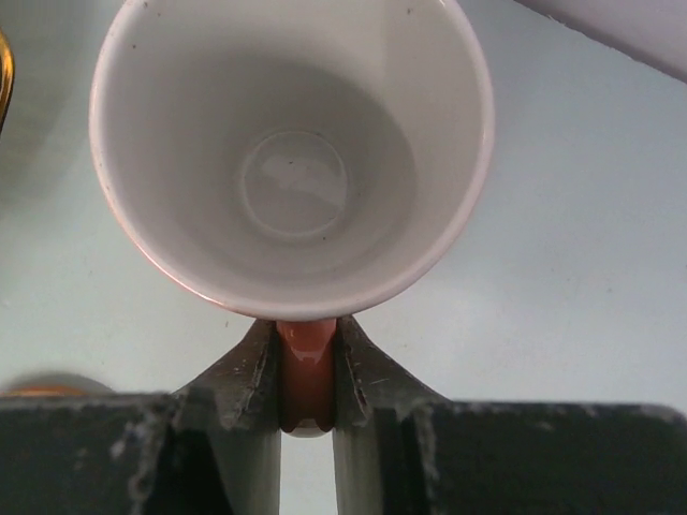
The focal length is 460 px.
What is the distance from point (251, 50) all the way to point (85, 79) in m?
0.110

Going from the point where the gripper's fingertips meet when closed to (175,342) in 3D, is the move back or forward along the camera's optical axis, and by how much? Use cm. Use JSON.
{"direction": "forward", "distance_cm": 4.6}

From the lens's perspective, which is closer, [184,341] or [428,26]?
[428,26]

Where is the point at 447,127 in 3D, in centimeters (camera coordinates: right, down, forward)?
(2.4, -3.0, 10.9)

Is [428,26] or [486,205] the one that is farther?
[486,205]

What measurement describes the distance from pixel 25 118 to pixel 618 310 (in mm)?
269

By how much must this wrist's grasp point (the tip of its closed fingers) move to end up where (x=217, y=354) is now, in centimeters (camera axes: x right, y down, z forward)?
(-4.3, 2.4, 4.7)

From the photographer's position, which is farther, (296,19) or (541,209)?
(541,209)

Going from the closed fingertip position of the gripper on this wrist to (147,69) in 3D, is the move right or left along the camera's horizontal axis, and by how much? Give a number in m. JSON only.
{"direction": "left", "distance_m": 0.032}

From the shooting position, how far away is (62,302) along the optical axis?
7.51 inches

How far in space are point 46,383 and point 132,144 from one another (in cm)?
14.5

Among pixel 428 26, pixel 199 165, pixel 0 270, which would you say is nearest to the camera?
pixel 428 26

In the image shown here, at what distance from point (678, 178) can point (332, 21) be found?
0.175 meters

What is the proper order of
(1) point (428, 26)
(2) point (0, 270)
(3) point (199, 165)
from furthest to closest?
(2) point (0, 270) > (3) point (199, 165) > (1) point (428, 26)

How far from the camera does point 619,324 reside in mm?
207

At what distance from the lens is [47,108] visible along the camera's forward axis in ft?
0.618

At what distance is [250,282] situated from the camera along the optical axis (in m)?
0.107

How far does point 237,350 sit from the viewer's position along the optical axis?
103mm

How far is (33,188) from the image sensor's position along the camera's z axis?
18.9 cm

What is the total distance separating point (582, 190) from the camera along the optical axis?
0.205 m

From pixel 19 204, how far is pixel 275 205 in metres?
0.111

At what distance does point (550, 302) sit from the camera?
20.5cm

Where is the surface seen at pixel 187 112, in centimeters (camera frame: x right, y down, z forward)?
(-4.3, -4.0, 12.3)

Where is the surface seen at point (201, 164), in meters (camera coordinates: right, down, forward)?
(-0.044, -0.029, 0.141)

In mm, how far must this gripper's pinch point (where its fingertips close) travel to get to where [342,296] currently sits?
55

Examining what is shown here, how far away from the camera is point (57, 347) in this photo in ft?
0.627

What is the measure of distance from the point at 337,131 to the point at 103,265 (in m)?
0.115
